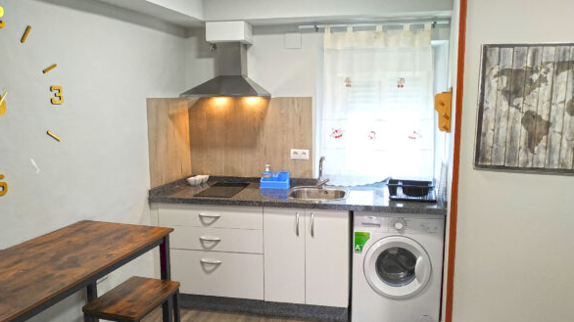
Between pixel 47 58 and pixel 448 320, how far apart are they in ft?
8.83

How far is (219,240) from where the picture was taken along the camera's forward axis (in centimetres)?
311

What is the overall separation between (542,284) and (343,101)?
5.87ft

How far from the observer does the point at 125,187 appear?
2.88 metres

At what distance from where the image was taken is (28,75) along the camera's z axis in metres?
2.11

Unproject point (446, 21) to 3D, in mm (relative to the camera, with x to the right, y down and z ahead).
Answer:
(1189, -1047, 3176)

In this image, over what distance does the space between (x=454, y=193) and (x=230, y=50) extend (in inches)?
79.2

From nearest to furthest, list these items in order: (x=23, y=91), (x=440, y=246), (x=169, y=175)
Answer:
(x=23, y=91) < (x=440, y=246) < (x=169, y=175)

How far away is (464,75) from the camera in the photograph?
2.30 m

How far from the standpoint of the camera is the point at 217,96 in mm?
3188

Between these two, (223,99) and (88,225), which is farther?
(223,99)

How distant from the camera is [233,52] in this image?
3.38 metres

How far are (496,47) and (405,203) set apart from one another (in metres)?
1.14

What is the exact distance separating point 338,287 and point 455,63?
166cm

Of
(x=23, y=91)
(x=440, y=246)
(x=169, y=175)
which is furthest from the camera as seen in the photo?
(x=169, y=175)

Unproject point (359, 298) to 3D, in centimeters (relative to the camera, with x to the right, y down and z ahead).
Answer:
(51, 95, 297)

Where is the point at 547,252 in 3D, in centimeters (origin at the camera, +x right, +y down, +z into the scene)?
(139, 49, 229)

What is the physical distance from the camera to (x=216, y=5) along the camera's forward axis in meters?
3.25

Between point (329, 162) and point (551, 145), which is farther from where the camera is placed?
point (329, 162)

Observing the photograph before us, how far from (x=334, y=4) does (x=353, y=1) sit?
0.44ft

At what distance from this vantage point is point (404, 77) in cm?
321

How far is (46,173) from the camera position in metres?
2.24

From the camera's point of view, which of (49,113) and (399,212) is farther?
(399,212)
